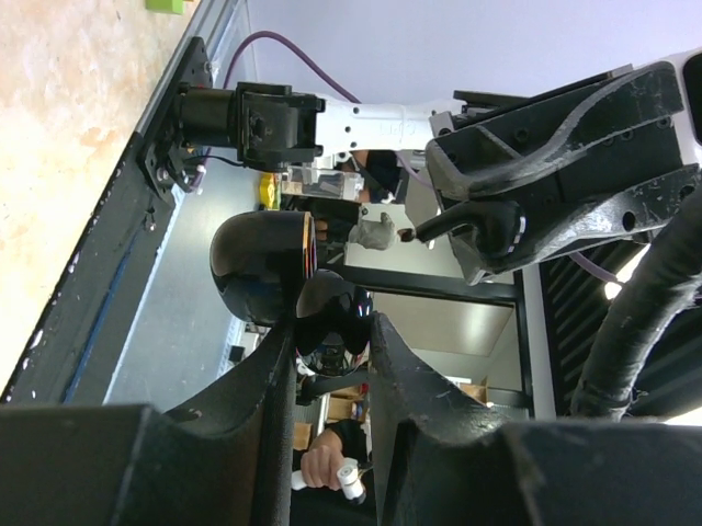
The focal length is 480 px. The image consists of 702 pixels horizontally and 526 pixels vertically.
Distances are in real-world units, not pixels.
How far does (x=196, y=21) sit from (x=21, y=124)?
32.1 centimetres

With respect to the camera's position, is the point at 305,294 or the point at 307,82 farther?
the point at 307,82

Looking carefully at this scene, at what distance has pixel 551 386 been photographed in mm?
4190

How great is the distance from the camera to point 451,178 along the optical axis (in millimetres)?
157

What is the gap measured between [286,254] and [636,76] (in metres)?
0.159

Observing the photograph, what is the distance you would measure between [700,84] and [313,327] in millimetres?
203

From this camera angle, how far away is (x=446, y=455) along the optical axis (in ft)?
0.159

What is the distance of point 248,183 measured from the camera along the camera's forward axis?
86.2 centimetres

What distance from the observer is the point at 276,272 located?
0.131 meters

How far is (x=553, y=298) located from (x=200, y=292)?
4.312m

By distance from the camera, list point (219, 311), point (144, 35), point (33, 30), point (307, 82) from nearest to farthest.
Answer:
1. point (33, 30)
2. point (144, 35)
3. point (219, 311)
4. point (307, 82)

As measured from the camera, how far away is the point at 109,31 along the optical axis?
1.210ft

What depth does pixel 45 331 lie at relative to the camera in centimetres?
33.1

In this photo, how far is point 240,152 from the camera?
501mm

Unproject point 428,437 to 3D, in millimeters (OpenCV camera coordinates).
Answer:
(10, 22, 59)

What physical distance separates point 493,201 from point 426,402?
0.251ft

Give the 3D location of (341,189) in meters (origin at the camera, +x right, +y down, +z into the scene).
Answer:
(-0.023, -0.178, 1.143)

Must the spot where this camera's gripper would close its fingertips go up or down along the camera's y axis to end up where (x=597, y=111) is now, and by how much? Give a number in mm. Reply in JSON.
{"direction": "up", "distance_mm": 76}

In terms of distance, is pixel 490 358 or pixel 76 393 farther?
pixel 490 358

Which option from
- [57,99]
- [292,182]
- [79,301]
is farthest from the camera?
[292,182]

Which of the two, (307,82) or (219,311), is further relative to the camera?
(307,82)

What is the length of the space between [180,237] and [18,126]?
283 millimetres

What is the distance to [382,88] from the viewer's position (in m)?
0.834

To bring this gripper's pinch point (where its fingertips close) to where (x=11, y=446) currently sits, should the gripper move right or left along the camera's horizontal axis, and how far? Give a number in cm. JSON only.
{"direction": "left", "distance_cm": 1.8}

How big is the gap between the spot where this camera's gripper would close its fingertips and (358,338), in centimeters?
2.1

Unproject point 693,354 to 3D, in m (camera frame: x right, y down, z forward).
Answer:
(1.969, 0.526, 2.766)

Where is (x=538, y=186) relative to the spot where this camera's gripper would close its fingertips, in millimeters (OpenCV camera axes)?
(87, -53, 60)
